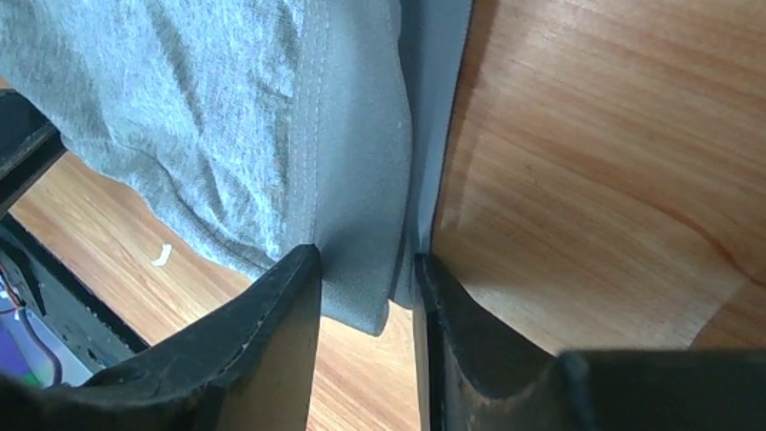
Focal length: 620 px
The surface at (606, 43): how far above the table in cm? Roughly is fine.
It's 0 centimeters up.
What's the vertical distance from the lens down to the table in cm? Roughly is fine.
The camera is at 9 centimeters.
